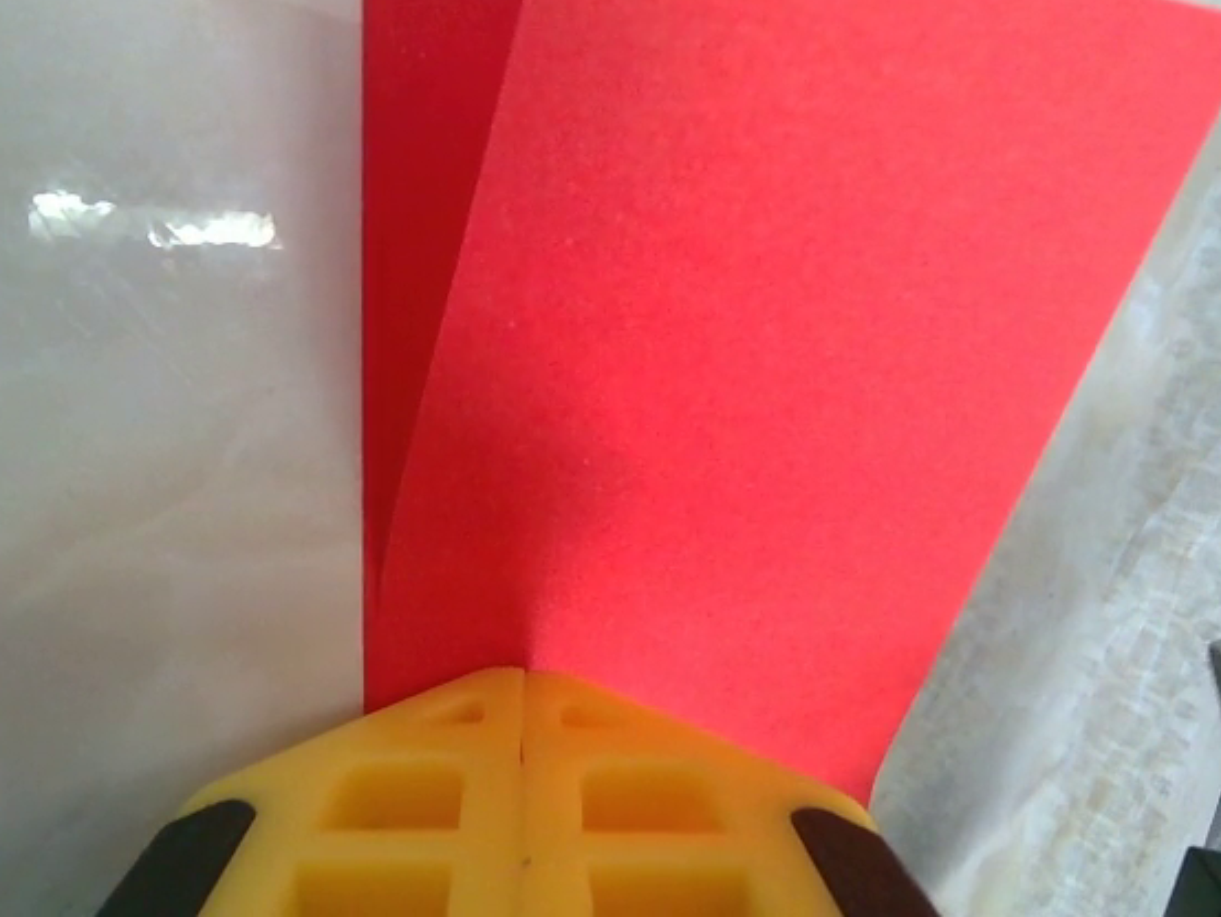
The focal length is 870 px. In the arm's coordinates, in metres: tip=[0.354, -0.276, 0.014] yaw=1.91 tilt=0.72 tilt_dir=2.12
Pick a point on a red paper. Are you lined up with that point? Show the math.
Red paper: pixel (831, 177)
Spot straight below the gripper: (512, 703)
Error right in the picture ≈ 0.032 m
Error up in the picture ≈ 0.055 m
Picture right, in the arm's axes = (cos(yaw), sin(yaw)) = (cos(1.91), sin(1.91)) = (-0.333, 0.943)
Picture up, in the arm's axes = (-sin(yaw), cos(yaw)) = (-0.943, -0.333)
Move = error right · picture right + error up · picture up = 0.032 · (-0.333, 0.943) + 0.055 · (-0.943, -0.333) = (-0.063, 0.012) m
Target = tip + move = (0.354, -0.276) + (-0.063, 0.012) = (0.291, -0.264) m
Length of the move = √((-0.063)² + 0.012²) = 0.064 m
Lined up (within 0.02 m)? 0.064 ≥ 0.02, so no
